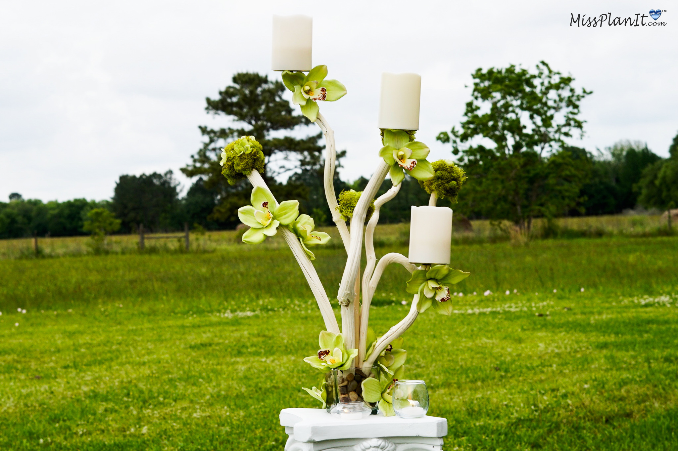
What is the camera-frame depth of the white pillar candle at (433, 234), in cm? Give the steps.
Edges: (430, 205), (430, 263)
Real size parallel to the image plane ~ 10.9 cm
Apparent size = 263 - 205 = 58 px
Focal length ~ 1440 px
Distance = focal length * real size / apparent size = 1440 * 10.9 / 58 = 270.6 cm
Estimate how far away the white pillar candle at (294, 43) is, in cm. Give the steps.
Edges: (291, 15), (291, 70)
Real size parallel to the image plane ~ 10.7 cm
Apparent size = 70 - 15 = 55 px
Distance = focal length * real size / apparent size = 1440 * 10.7 / 55 = 280.1 cm
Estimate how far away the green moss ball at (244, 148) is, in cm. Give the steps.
Edges: (221, 156), (263, 154)
Real size parallel to the image plane ~ 8.3 cm
Apparent size = sqrt((263 - 221)**2 + (156 - 154)**2) = 42 px
Distance = focal length * real size / apparent size = 1440 * 8.3 / 42 = 284.6 cm
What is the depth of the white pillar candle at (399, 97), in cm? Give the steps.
Edges: (400, 73), (400, 129)
Real size parallel to the image plane ~ 10.6 cm
Apparent size = 129 - 73 = 56 px
Distance = focal length * real size / apparent size = 1440 * 10.6 / 56 = 272.6 cm
